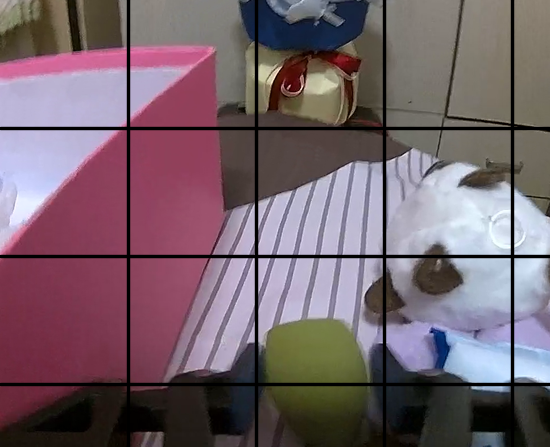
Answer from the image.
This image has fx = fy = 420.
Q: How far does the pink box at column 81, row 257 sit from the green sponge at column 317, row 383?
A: Roughly 8.7 centimeters in a straight line.
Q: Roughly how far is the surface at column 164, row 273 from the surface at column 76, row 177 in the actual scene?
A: Just about 7.6 centimeters.
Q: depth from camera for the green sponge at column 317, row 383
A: 13.8 centimeters.
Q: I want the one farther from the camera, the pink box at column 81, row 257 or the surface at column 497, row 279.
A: It's the surface at column 497, row 279.
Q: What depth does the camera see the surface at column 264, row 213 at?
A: 27.0 centimeters or so.
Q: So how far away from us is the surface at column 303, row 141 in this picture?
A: The depth is 36.3 centimeters.
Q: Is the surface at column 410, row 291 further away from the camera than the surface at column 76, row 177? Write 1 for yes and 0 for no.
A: 1
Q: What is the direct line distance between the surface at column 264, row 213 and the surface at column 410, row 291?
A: It's about 13.1 centimeters.
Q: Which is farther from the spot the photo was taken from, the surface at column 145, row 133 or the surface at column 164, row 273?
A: My answer is the surface at column 164, row 273.
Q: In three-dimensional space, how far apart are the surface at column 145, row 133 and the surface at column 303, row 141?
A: The distance is about 23.8 centimeters.
